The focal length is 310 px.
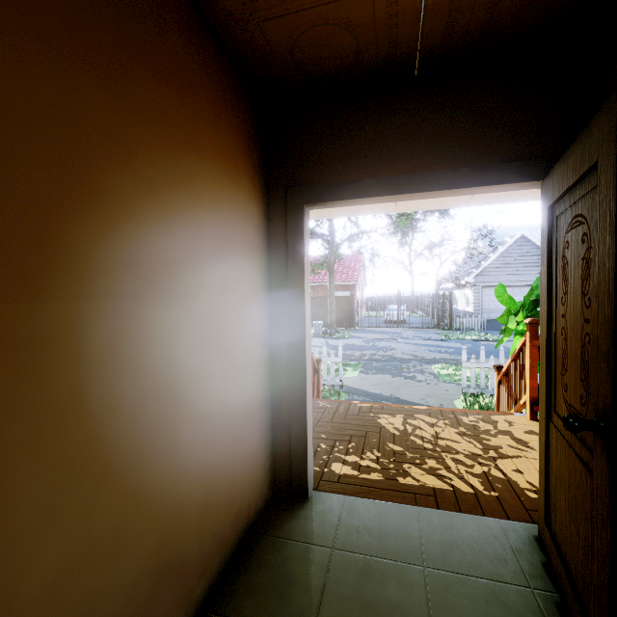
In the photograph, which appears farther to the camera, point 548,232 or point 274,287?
point 274,287

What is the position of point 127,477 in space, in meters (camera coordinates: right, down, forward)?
(-0.60, 0.56, 1.03)

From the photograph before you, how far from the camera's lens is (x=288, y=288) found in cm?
221

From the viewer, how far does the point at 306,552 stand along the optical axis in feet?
5.79

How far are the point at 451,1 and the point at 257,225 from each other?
57.0 inches

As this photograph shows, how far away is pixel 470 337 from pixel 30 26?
2009 cm

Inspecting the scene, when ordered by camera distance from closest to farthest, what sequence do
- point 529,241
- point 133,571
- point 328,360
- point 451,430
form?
point 133,571
point 451,430
point 328,360
point 529,241

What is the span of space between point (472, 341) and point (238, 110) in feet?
58.5

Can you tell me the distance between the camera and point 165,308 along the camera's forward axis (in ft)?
3.94

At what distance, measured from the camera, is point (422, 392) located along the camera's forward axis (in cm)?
751

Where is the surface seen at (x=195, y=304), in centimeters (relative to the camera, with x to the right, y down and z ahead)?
(-51, -2, 138)

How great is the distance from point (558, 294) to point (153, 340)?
6.36ft

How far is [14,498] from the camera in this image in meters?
0.72

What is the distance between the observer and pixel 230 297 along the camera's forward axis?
1.69 meters

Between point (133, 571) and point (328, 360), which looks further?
point (328, 360)

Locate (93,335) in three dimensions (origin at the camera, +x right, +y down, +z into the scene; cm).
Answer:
(-64, 8, 91)

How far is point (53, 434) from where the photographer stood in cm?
80

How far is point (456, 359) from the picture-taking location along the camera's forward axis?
476 inches

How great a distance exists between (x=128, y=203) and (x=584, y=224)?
5.81ft

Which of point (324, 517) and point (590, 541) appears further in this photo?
point (324, 517)

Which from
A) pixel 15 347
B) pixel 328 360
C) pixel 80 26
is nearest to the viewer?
pixel 15 347

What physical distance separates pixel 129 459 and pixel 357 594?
51.9 inches

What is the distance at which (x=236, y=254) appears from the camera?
69.1 inches
